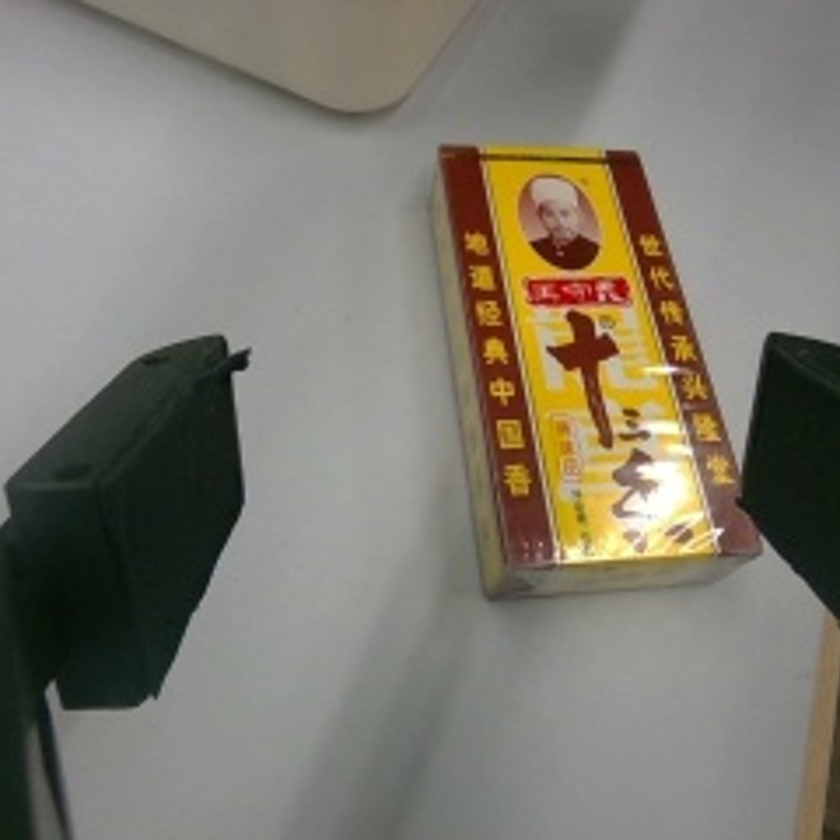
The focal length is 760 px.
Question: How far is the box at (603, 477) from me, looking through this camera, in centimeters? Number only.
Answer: 17

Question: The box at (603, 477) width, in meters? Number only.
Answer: 0.06

